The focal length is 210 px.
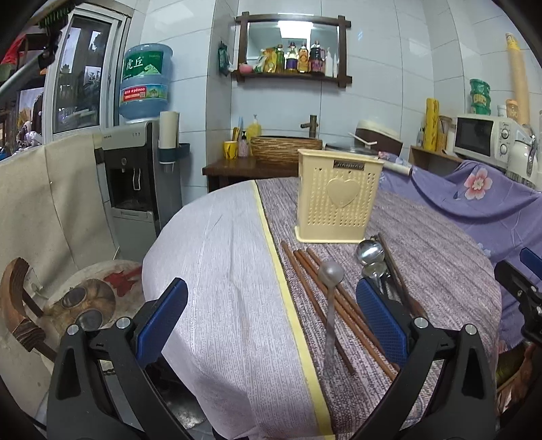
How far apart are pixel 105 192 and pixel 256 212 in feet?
2.898

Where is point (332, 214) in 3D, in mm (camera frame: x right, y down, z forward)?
(102, -7, 340)

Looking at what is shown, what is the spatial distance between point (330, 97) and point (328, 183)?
3.728 feet

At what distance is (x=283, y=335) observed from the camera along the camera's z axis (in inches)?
7.35

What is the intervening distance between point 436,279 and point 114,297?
59.8 centimetres

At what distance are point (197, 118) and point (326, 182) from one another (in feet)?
2.875

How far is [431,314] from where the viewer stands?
0.191 m

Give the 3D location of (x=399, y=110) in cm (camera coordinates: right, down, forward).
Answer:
(88.5, -74.8, 109.4)

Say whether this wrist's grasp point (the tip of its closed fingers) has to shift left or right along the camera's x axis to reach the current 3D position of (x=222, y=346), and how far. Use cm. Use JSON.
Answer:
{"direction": "left", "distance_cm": 4.7}

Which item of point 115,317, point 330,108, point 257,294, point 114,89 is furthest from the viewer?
point 330,108

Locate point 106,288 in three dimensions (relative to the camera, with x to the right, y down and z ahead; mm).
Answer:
(-358, 152, 329)

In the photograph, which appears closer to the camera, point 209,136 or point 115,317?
point 115,317

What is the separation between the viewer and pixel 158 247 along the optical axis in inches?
12.77

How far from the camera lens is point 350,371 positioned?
145 mm

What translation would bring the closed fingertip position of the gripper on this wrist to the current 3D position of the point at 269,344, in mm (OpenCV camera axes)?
(-1, 87, 46)

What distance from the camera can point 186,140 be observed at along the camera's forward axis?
964 millimetres

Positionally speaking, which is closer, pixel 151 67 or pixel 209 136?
pixel 151 67

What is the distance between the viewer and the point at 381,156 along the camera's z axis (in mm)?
926

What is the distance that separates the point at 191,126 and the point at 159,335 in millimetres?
1069

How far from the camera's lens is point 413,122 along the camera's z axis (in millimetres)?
1107

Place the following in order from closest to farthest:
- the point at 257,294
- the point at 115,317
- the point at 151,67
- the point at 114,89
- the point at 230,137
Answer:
the point at 257,294 < the point at 115,317 < the point at 151,67 < the point at 114,89 < the point at 230,137

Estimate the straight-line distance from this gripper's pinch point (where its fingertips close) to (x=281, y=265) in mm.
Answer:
172

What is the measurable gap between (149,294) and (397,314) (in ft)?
0.971

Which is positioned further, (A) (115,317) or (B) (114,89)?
(B) (114,89)

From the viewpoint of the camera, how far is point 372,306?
0.087 metres

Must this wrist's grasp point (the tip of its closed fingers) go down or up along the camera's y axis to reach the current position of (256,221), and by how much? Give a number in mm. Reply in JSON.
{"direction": "up", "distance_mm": 29}

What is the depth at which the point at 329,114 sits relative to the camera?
118.8cm
